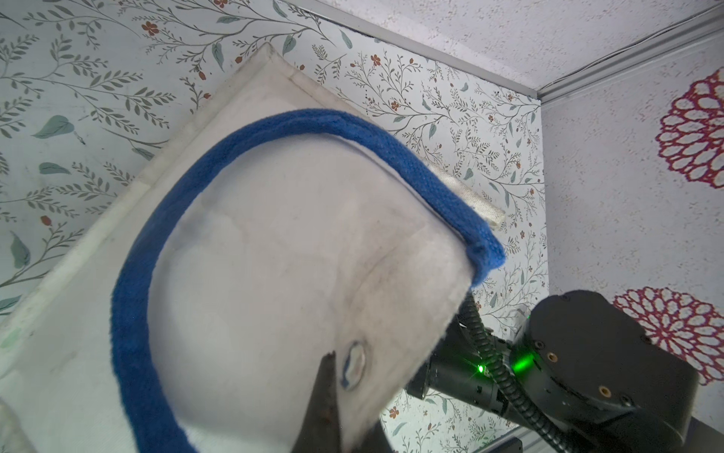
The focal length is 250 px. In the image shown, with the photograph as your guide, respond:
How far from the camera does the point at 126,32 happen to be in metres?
0.281

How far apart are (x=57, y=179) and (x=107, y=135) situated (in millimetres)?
62

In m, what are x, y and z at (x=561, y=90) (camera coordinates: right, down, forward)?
(0.539, -0.311, 0.624)

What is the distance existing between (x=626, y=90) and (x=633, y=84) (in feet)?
0.038

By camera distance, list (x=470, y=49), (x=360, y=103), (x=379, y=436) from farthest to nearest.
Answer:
1. (x=470, y=49)
2. (x=360, y=103)
3. (x=379, y=436)

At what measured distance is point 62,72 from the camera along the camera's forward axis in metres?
0.258

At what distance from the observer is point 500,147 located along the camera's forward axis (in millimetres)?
537

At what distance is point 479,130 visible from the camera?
512 mm

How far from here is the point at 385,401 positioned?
72 mm

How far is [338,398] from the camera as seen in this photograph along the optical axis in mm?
71

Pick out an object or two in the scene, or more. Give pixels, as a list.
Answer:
- blue handle [128, 298]

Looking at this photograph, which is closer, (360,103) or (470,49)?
(360,103)

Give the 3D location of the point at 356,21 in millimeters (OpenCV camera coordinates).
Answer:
(19, -315, 418)

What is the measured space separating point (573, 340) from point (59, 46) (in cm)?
50.8

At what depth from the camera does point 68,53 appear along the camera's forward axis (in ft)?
0.855

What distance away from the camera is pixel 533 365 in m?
0.157

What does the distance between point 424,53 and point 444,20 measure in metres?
0.053

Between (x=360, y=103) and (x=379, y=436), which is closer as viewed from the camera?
(x=379, y=436)
